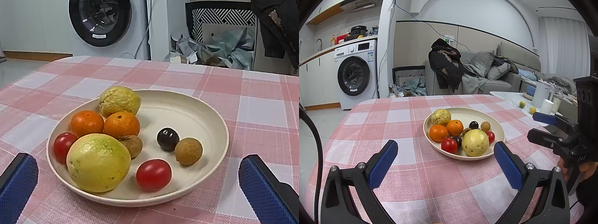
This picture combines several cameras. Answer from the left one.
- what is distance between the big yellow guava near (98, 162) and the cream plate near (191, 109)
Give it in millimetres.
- About 154 mm apart.
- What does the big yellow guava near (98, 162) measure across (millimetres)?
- I'd put it at 52 mm.
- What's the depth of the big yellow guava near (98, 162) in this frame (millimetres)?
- 187 mm.
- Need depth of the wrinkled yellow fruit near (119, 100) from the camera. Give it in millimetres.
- Somewhere near 291 mm.
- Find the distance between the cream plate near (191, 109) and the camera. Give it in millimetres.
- The cream plate near (191, 109) sits about 301 mm away.
